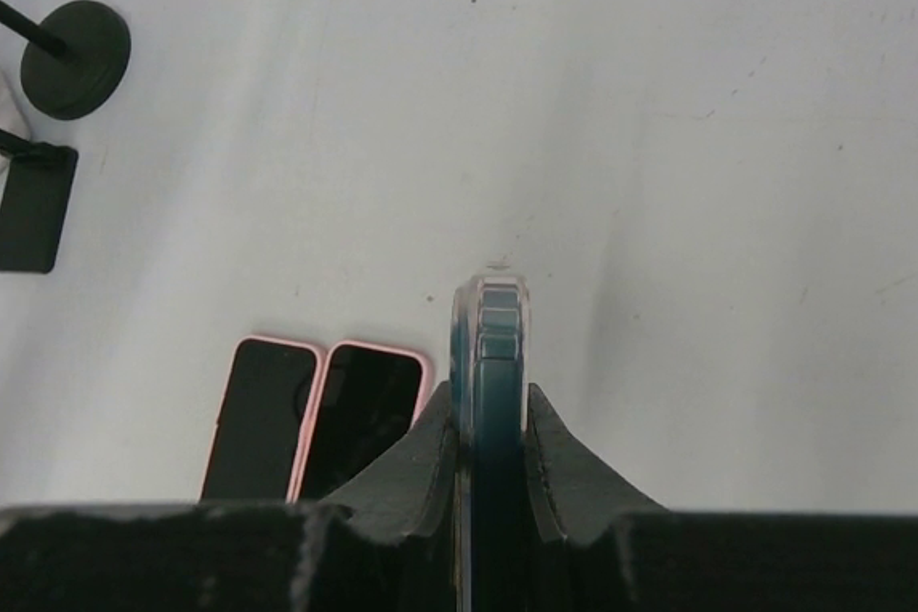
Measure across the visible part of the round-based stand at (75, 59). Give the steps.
True span ≈ 11.0 cm
Edge pixels: (46, 112), (106, 6)
Span in the image = √((106 - 46)² + (112 - 6)²) = 122 px
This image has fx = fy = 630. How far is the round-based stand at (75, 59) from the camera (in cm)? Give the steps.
Depth = focal length × true span / span in the image = 630 × 11.0 / 122 = 56.8 cm
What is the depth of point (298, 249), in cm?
46.6
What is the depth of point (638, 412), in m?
0.37
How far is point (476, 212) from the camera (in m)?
0.43
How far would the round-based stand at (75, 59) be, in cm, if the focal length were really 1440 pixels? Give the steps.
Depth = focal length × true span / span in the image = 1440 × 11.0 / 122 = 129.8 cm
